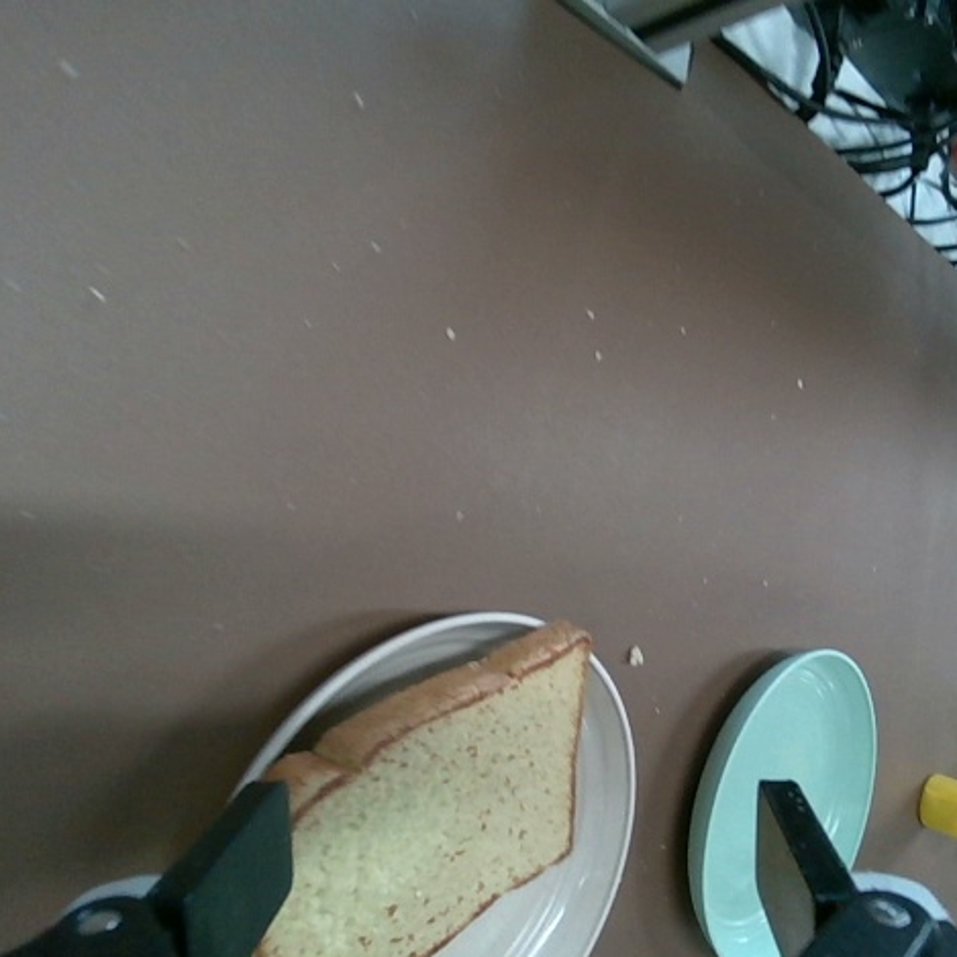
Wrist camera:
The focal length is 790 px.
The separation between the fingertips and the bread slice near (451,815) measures 123 mm.
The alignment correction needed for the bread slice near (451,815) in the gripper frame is 33 mm to the left and 57 mm down.
